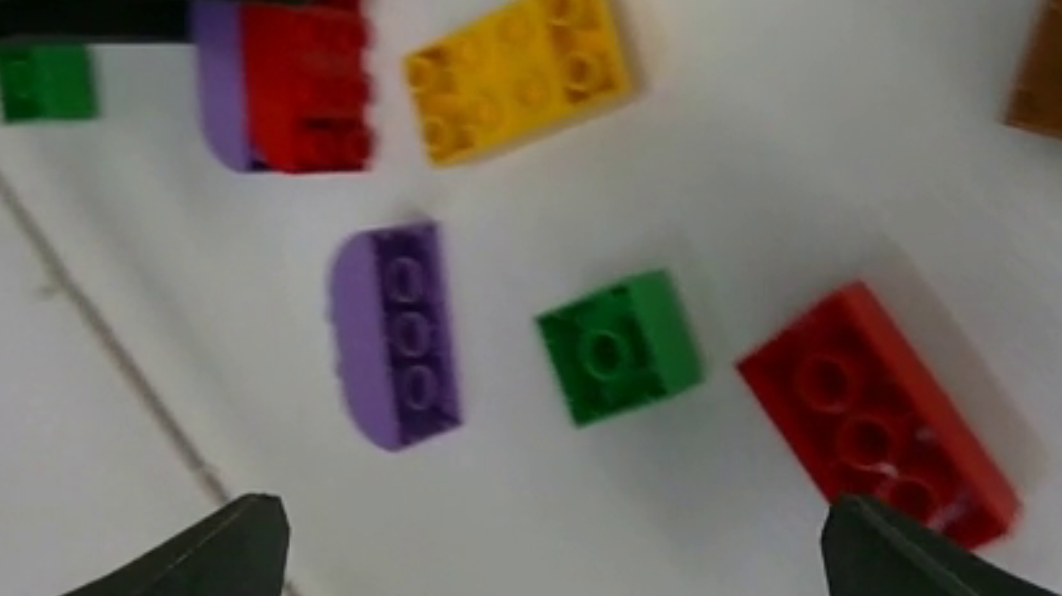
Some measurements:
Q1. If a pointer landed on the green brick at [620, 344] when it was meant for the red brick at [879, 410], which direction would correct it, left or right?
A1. Right

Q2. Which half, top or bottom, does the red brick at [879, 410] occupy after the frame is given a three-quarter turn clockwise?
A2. Top

